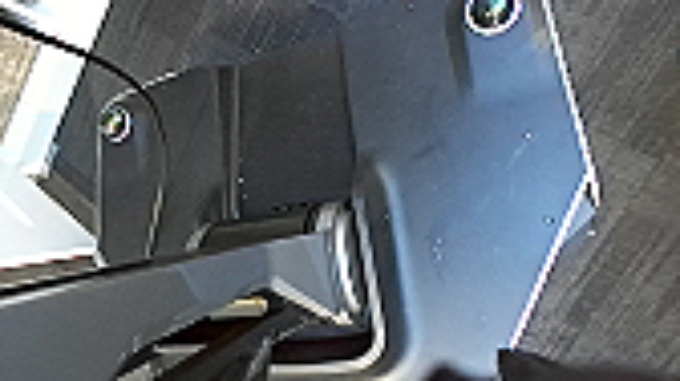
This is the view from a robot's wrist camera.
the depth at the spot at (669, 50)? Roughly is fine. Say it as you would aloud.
Fifty-two centimetres

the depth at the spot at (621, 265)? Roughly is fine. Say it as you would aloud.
Fifty-five centimetres

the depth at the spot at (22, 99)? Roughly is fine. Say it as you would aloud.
Eighty-three centimetres

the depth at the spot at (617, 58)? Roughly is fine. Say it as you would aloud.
Fifty-five centimetres

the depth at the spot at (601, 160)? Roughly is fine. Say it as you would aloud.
Fifty-six centimetres

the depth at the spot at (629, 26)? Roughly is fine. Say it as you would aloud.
Fifty-four centimetres

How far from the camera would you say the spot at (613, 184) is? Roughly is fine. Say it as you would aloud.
Fifty-five centimetres

